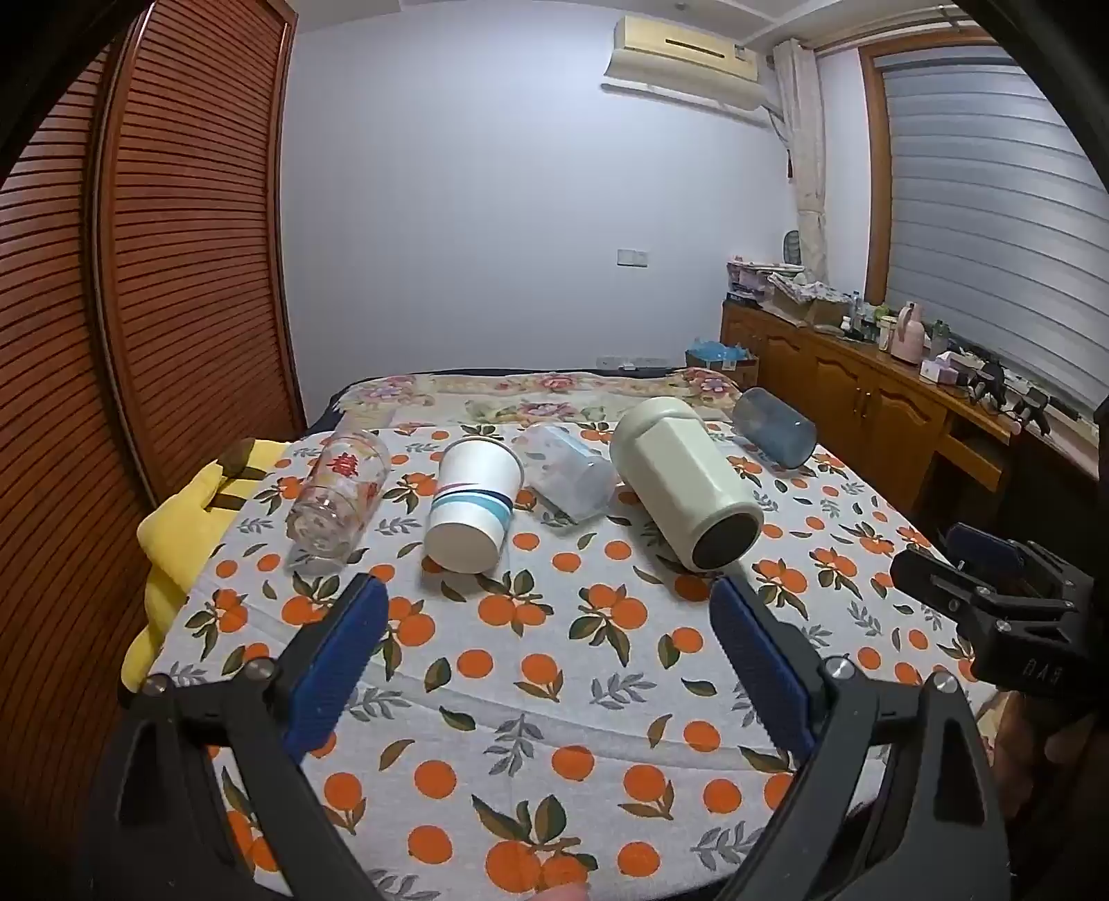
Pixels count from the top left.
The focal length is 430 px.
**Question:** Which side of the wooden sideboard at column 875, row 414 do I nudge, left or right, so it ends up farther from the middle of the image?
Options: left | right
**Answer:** left

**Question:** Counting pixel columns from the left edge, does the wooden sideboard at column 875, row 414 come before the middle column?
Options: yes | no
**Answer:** no

